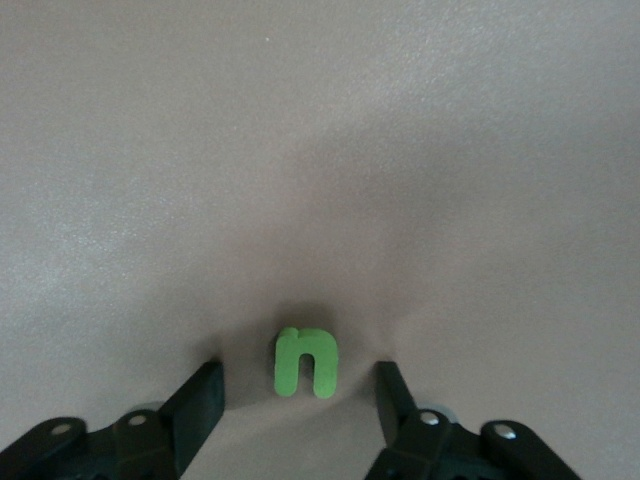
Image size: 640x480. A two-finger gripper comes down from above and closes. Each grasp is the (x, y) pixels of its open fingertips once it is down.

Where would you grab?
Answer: [[246, 358], [367, 361]]

